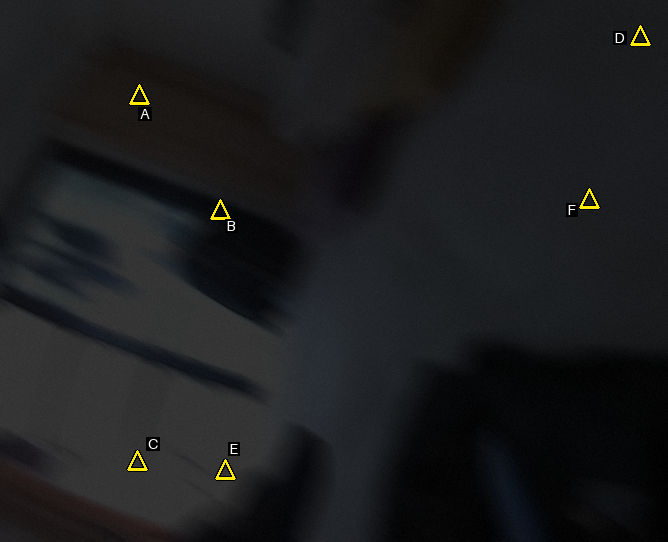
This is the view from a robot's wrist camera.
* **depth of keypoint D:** 0.3 m
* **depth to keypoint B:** 2.4 m
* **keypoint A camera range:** 2.3 m
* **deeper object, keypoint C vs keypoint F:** keypoint C
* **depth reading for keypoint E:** 2.8 m
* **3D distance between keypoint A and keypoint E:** 2.7 m
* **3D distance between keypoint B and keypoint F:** 2.3 m
